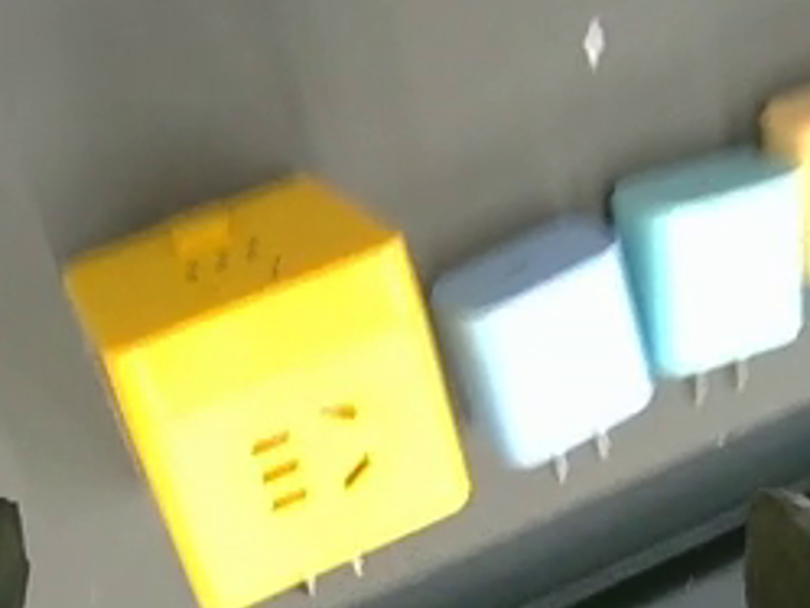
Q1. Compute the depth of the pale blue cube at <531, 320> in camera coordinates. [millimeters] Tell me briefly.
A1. 286 millimeters from the camera.

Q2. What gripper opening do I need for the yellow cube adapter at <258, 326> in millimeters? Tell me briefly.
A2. 59 millimeters

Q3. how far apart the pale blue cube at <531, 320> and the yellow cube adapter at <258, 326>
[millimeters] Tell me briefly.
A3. Estimated: 81 millimeters.

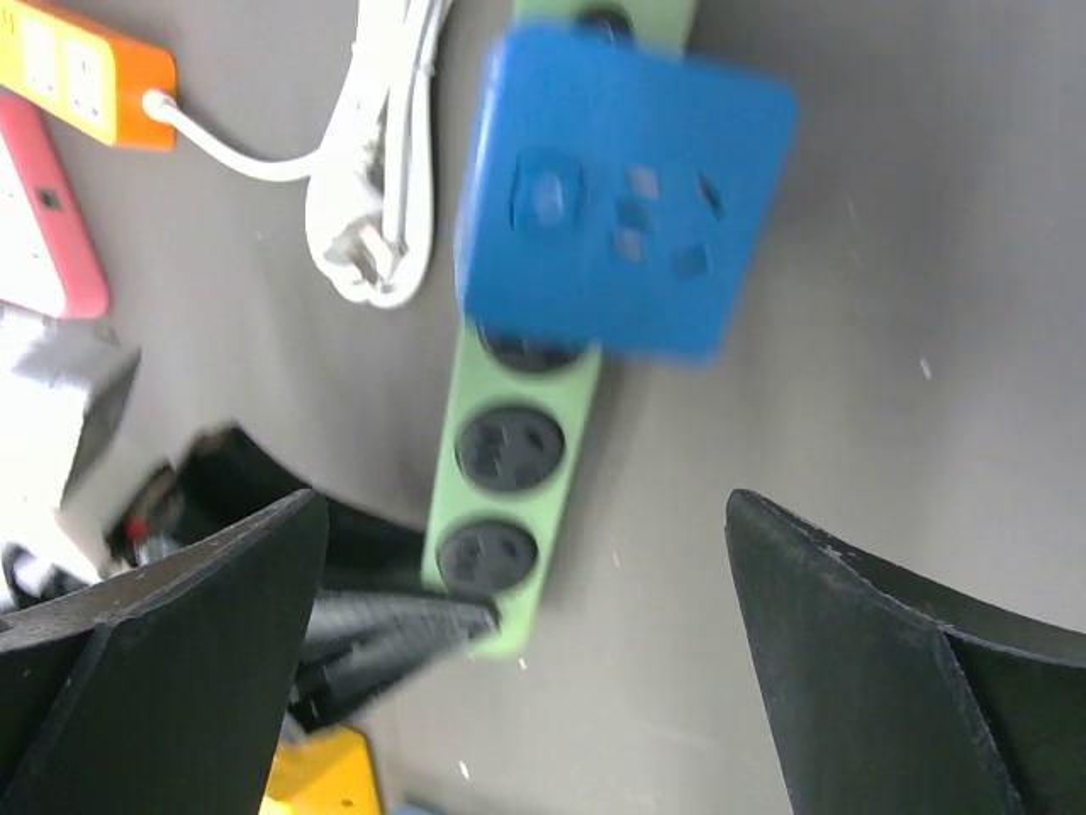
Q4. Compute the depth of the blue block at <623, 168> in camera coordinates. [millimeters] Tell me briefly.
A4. 126 millimeters from the camera.

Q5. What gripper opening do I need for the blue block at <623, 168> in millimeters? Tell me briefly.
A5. 59 millimeters

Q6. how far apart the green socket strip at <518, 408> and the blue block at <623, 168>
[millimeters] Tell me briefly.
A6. Estimated: 100 millimeters.

